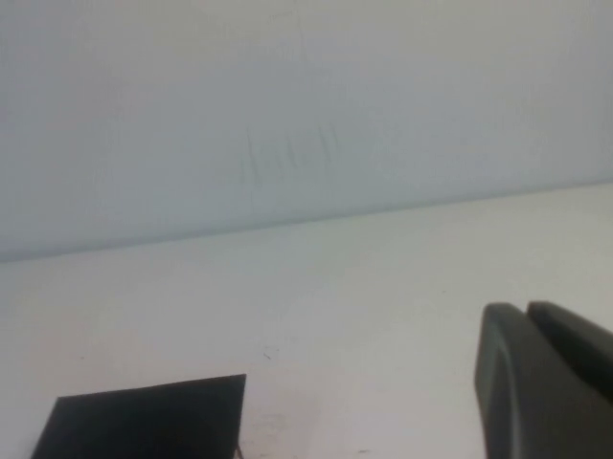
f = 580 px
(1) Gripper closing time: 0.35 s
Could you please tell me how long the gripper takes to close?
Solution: 0.35 s
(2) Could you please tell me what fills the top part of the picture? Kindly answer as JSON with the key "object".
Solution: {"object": "wall"}
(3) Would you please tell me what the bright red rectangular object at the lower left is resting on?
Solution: The rectangular object at the lower left is black, not red, and it is resting on a pale surface.
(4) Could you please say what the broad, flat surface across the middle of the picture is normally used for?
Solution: Putting things on
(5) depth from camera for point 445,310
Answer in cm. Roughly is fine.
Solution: 59 cm
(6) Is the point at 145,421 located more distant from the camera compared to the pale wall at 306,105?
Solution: no
